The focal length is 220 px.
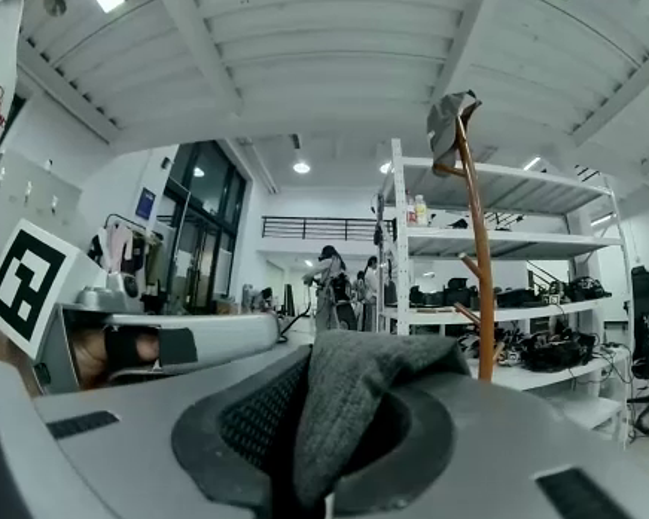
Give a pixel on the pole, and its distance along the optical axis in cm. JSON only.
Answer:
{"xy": [483, 266], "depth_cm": 46.2}

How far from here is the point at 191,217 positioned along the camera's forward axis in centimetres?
431.9

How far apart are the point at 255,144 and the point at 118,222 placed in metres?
3.922

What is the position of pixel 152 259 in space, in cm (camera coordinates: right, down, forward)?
(-236.3, 4.7, 264.9)

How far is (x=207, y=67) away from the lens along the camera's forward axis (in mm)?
1236

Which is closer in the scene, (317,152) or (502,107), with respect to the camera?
(502,107)

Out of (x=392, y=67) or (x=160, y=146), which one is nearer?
(x=392, y=67)

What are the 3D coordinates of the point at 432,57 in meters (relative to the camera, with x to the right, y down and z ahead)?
(0.864, -1.555, 1.254)

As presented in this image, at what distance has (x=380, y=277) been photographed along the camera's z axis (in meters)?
1.576

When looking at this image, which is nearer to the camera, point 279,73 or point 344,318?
point 279,73

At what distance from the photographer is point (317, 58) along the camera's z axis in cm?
138.0

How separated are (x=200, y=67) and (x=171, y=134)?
1000 millimetres

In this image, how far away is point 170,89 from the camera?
1.535 m

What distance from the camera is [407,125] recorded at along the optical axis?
180.1 cm

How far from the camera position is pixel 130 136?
6.373ft

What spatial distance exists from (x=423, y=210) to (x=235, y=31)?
1.835m

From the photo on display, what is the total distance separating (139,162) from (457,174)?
382.8 centimetres

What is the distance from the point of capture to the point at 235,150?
16.351 feet
